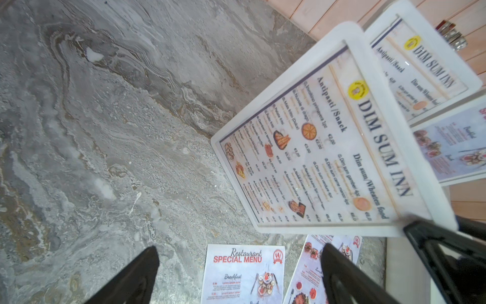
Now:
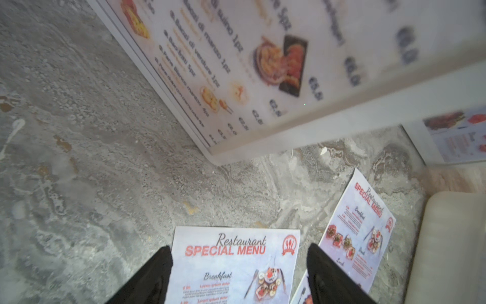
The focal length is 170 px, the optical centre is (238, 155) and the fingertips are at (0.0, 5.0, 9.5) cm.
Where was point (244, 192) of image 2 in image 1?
[245, 222]
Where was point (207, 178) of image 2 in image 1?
[223, 215]
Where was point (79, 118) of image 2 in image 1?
[162, 189]
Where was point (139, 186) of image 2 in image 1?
[188, 221]
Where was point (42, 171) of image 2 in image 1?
[146, 216]
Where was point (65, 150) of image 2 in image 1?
[156, 205]
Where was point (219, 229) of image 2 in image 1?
[232, 245]
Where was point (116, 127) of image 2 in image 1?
[178, 191]
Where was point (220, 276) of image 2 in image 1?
[234, 276]
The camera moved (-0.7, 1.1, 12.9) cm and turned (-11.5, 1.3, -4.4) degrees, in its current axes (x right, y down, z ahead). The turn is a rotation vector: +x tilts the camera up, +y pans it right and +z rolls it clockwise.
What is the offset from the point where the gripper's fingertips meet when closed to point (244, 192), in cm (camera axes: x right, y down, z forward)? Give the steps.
Match in image 1: (245, 222)
Lens distortion: small
With the camera's turn undone = (245, 222) rotated by (11.5, -1.3, 4.4) degrees = (237, 185)
Disparity in x = 237 - 244 = -7 px, too small to triangulate
Estimated depth ~ 16.8 cm
Right of the camera ~ 0.5 cm
Down from the camera ~ 3.4 cm
From the fingertips = (right, down, depth) - fingertips = (0.5, 3.4, 16.8) - (0.0, 5.0, 9.5) = (0.5, -1.6, 7.3) cm
Is that point where the fingertips would close? no
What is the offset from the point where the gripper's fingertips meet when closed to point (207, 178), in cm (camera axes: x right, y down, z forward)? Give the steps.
Match in image 1: (223, 215)
Lens distortion: small
With the camera's turn undone = (223, 215) rotated by (11.5, -1.3, 4.4) degrees = (217, 177)
Disparity in x = 217 - 207 = 10 px
Pixels from centre = 217 - 238 = -21 px
Depth = (focal length * move right - pixels from centre * move ahead) / disparity = (170 * (-0.7) - (-21) * 12.9) / 10 = (-119 - (-270.9)) / 10 = 151.9 / 10 = 15.2 cm
Right of the camera = (x - centre x) * depth / focal length = (207 - 238) * 15.2 / 170 = -2.8 cm
Down from the camera = (y - centre y) * depth / focal length = (178 - 155) * 15.2 / 170 = 2.1 cm
From the fingertips = (right, down, depth) - fingertips = (-2.8, 2.1, 15.2) - (0.0, 5.0, 9.5) = (-2.8, -2.9, 5.7) cm
Is that point where the fingertips would close? no
